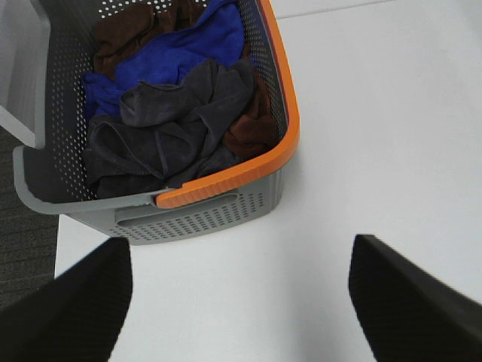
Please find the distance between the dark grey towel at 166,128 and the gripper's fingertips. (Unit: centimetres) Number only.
36.5
